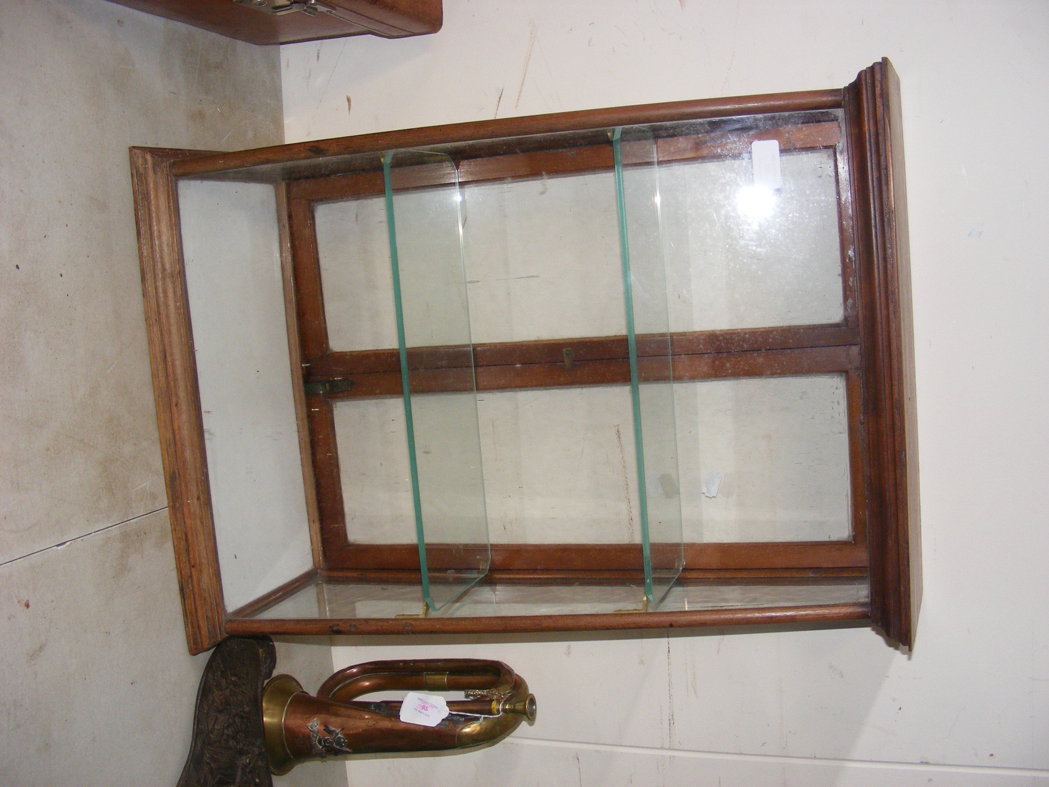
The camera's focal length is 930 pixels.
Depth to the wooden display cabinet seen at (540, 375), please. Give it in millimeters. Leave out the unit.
1017
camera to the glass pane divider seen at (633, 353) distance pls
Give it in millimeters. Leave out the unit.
892
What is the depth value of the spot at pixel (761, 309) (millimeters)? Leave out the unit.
947
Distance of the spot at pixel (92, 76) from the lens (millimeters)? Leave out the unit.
863
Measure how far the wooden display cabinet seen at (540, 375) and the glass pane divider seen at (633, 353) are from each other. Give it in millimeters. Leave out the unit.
153
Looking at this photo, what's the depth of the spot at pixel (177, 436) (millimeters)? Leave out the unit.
922
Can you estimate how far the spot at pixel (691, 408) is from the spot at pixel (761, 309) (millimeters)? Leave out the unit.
123
